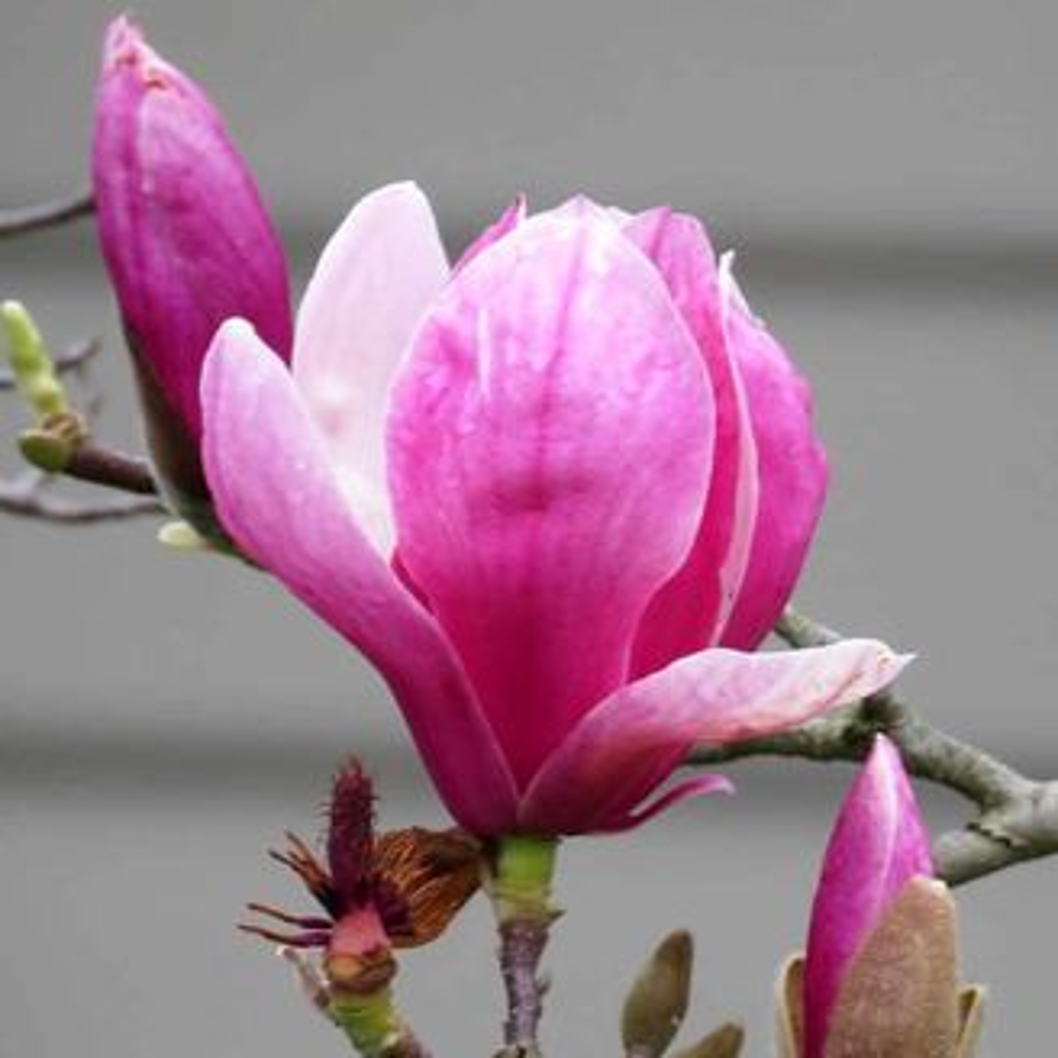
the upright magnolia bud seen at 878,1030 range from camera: 58.9 centimeters.
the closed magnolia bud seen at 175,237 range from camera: 58.8 centimeters.
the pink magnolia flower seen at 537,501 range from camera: 57.3 centimeters.
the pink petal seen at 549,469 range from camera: 56.9 centimeters.
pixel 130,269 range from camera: 59.1 centimeters.
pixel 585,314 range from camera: 56.2 centimeters.
